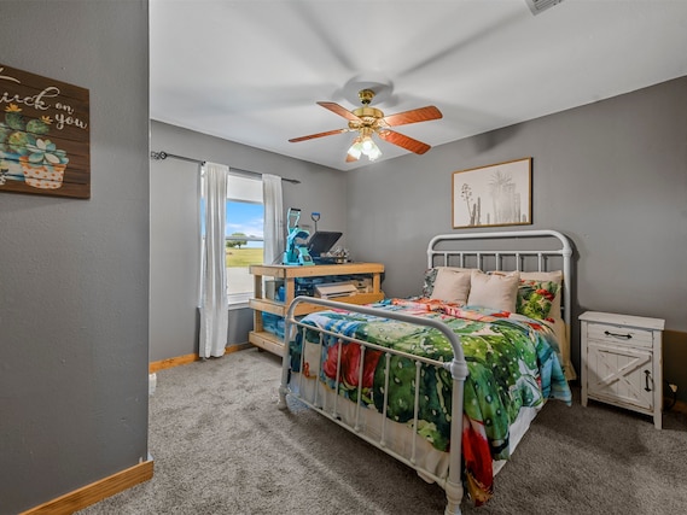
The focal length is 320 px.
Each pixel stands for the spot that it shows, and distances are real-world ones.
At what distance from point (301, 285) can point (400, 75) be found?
7.20ft

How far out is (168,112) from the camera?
9.58 feet

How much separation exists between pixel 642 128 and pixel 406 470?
2.93 metres

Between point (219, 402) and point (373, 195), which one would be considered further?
point (373, 195)

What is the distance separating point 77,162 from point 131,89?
0.43 m

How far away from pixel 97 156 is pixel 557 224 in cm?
327

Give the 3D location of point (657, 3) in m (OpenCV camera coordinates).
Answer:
(1.57, -1.27, 1.59)

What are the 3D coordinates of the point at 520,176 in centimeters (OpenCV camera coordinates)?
(167, -76, 302)

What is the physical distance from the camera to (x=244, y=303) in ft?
12.4

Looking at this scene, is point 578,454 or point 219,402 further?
point 219,402

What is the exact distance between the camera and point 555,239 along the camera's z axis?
2.81 metres

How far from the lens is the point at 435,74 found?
2219 millimetres

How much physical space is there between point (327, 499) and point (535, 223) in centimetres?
275

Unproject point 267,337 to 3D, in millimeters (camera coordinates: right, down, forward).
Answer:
(-817, 857, 3478)

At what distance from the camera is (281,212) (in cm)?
396

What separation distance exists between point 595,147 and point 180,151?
376 centimetres

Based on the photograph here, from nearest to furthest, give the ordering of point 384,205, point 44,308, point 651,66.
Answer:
point 44,308, point 651,66, point 384,205

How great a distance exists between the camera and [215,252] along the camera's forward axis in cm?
336

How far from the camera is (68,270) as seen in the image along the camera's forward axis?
1.38 metres

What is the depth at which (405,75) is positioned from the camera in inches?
88.3

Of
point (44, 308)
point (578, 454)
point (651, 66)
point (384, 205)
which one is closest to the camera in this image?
point (44, 308)

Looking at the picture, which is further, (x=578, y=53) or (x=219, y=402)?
(x=219, y=402)

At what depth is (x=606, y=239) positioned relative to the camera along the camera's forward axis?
101 inches
